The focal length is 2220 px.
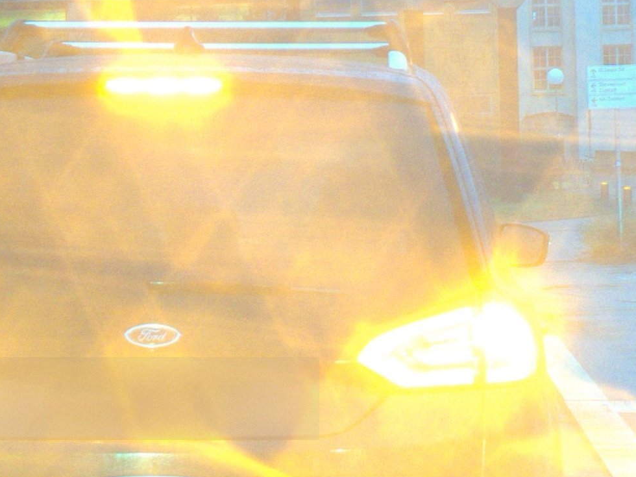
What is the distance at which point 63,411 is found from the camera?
15.7 ft

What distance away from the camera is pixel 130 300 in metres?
4.77

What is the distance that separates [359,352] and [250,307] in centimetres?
25

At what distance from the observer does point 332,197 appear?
4789 millimetres

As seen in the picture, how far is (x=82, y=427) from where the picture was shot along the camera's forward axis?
4759 mm

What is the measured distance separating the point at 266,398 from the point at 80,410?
1.30ft

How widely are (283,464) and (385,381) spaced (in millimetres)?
279

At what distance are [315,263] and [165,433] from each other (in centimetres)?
48

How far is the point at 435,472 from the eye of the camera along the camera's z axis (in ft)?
15.6

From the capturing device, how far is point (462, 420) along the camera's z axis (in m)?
4.75

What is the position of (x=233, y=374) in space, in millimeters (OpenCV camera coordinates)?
(-178, 286, 4757)

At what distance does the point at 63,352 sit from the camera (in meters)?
4.78

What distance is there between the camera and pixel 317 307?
478 centimetres

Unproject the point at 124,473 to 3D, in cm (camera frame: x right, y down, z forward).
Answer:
(-41, 49, 474)

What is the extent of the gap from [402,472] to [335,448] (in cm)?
15

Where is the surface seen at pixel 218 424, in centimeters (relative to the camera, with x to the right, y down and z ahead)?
(-21, 39, 475)

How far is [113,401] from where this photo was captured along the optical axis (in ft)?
15.6

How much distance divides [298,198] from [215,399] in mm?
463
